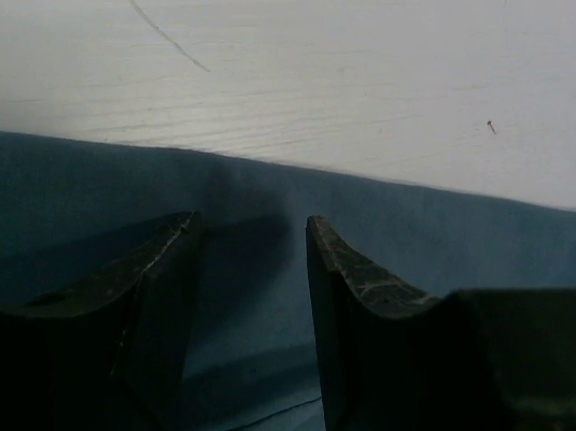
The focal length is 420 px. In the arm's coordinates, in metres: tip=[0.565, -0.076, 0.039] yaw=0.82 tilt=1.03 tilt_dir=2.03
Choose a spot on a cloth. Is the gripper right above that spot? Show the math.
Cloth: at (14, 195)
Going straight down, the gripper lands at: (238, 222)
Offset right in the picture ~ -0.074 m
Offset up in the picture ~ 0.010 m
Picture right, in the arm's axes = (cos(yaw), sin(yaw)) = (cos(0.82), sin(0.82)) = (0.682, 0.731)
Picture up, in the arm's axes = (-sin(yaw), cos(yaw)) = (-0.731, 0.682)
Move = offset right * picture right + offset up * picture up = -0.074 * (0.682, 0.731) + 0.010 * (-0.731, 0.682) = (-0.058, -0.047) m
New position = tip + move = (0.565, -0.076) + (-0.058, -0.047) = (0.507, -0.123) m
Length of the move = sqrt((-0.058)**2 + (-0.047)**2) = 0.075 m
Lined up (within 0.02 m)? 0.075 >= 0.02, so no
